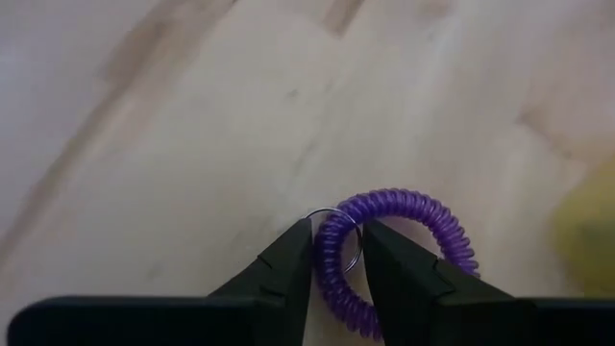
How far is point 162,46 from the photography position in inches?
4.32

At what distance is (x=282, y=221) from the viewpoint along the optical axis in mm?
108

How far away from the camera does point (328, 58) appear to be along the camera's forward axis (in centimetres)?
12.5

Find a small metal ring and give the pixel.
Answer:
(322, 213)

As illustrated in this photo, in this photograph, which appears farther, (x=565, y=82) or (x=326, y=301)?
(x=565, y=82)

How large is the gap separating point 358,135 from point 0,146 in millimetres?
116

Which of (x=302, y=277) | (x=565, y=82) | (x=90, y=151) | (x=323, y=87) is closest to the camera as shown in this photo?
(x=302, y=277)

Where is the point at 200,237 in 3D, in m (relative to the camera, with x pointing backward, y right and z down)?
(-0.101, -0.036, 0.020)

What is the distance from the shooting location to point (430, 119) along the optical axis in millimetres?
130

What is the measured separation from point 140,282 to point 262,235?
3.9 cm

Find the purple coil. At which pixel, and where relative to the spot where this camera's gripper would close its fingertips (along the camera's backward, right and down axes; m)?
(332, 258), offset (0.008, -0.003, 0.008)

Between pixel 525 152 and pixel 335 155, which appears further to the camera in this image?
pixel 525 152

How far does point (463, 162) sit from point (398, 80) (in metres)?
0.044

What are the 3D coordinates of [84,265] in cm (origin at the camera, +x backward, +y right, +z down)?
(-9.2, -6.7, 2.7)

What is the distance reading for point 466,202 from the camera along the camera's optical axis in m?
0.127

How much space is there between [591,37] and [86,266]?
0.818 ft

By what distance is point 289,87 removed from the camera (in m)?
0.118

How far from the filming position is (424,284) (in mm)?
64

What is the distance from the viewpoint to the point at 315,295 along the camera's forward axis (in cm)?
10.5
